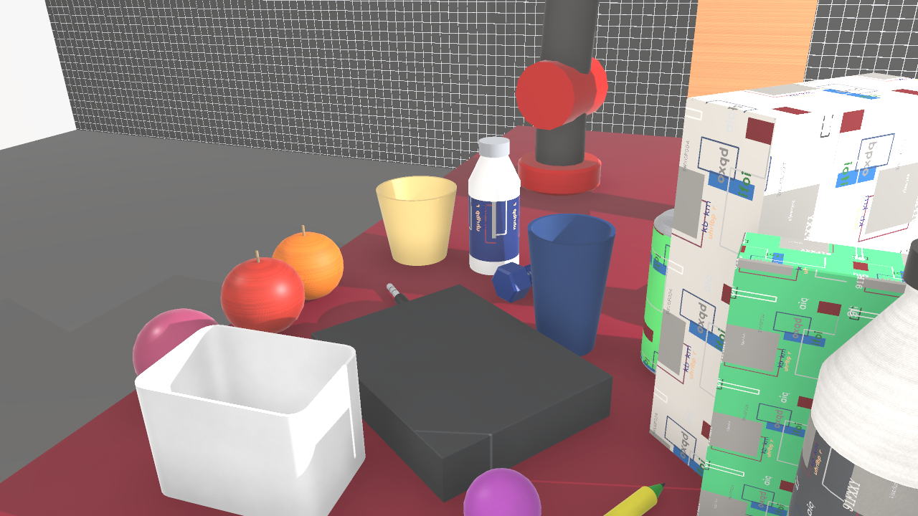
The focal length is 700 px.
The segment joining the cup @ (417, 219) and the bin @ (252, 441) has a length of 355 mm.
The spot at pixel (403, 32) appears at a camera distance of 3851 mm.
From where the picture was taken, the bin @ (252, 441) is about 384 mm away.
